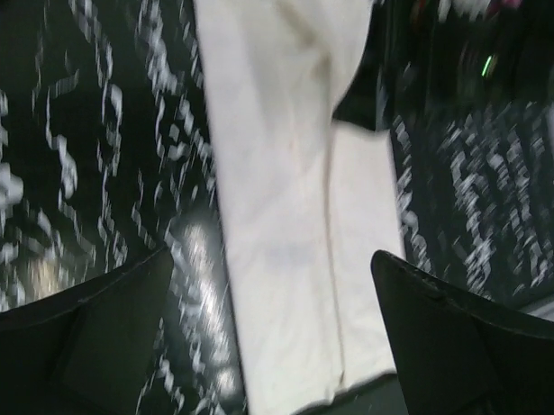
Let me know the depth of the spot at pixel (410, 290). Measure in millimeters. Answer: 108 millimeters
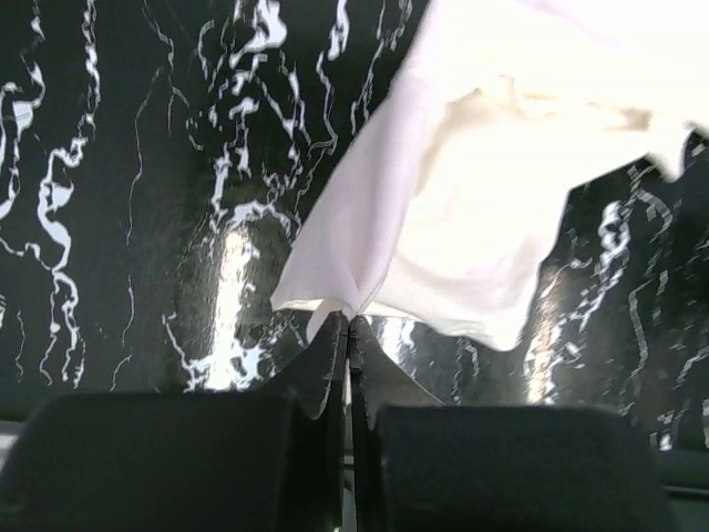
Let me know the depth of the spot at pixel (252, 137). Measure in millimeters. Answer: 323 millimeters
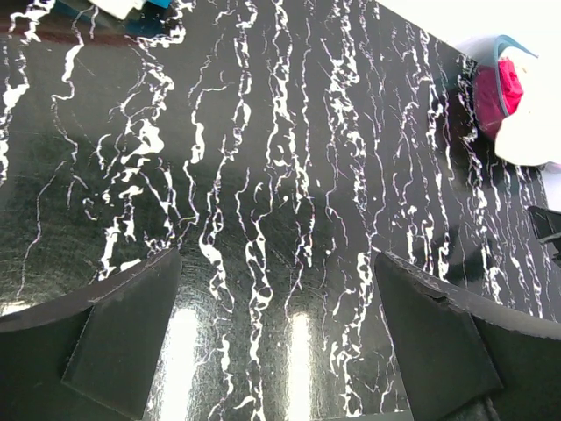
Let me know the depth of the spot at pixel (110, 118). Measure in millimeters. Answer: 357 millimeters
